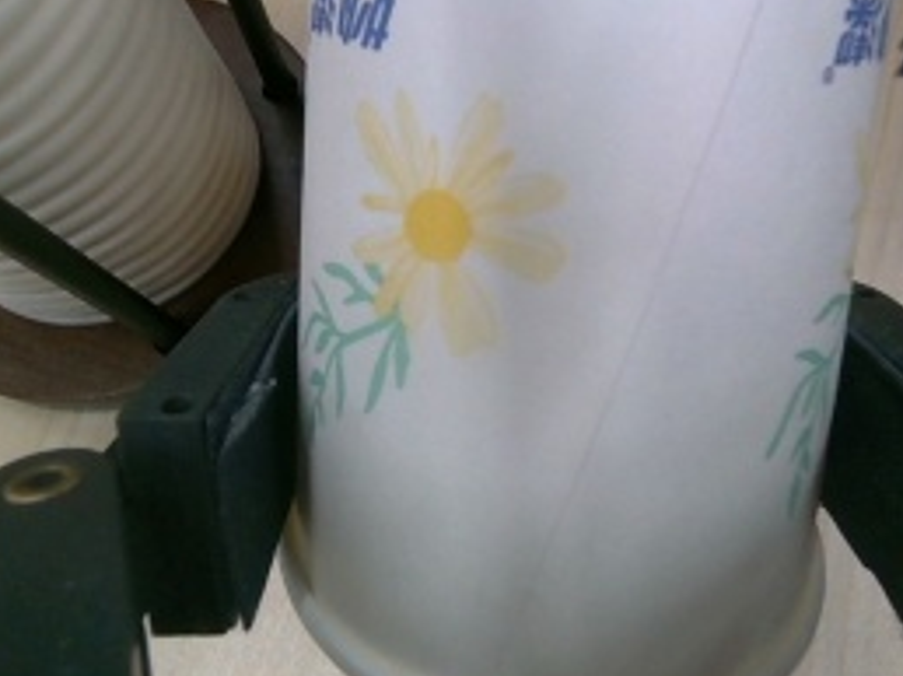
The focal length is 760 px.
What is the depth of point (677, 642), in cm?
6.0
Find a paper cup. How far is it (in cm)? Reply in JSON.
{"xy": [600, 54], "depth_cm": 4.9}
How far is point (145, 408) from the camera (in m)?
0.064
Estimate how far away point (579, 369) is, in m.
0.053
